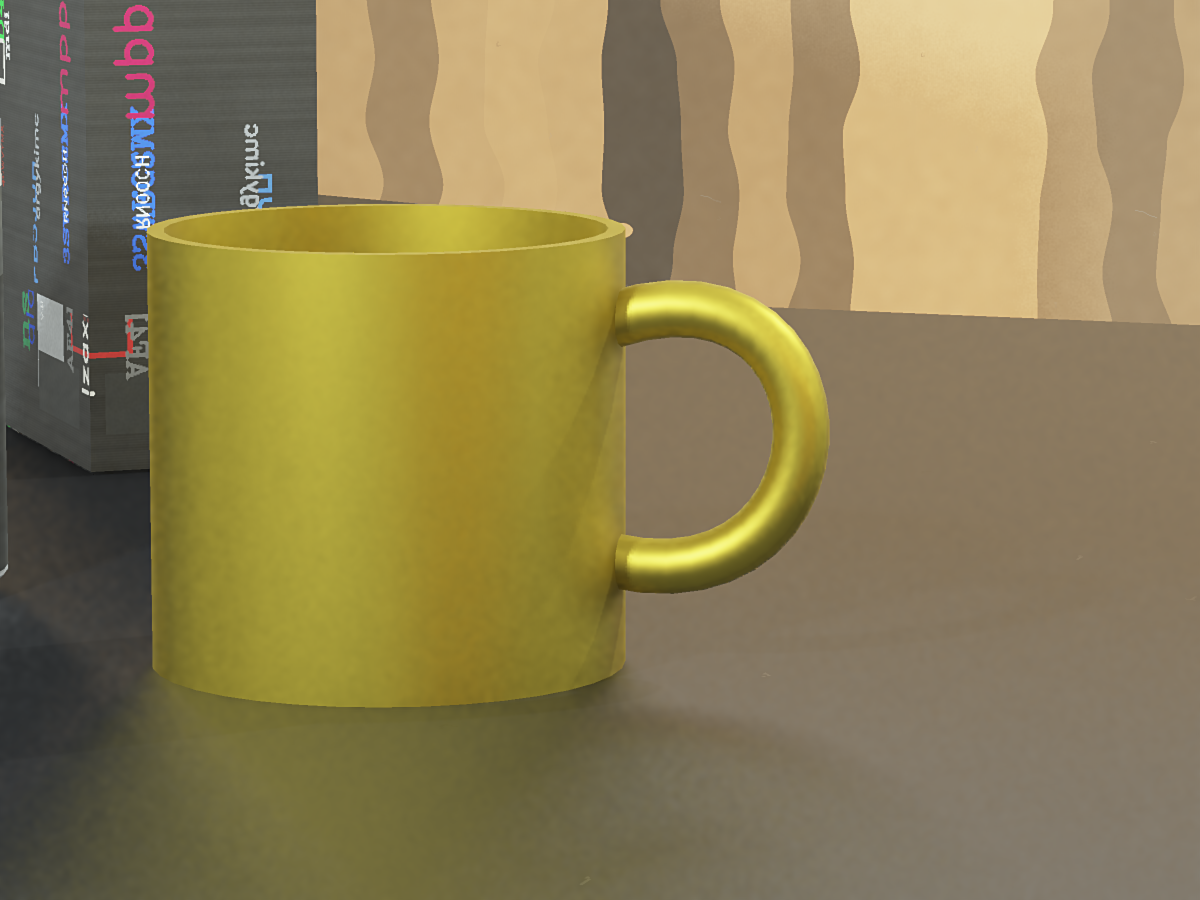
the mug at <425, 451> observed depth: 865 mm
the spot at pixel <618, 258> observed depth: 891 mm
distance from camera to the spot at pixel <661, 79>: 1780 mm
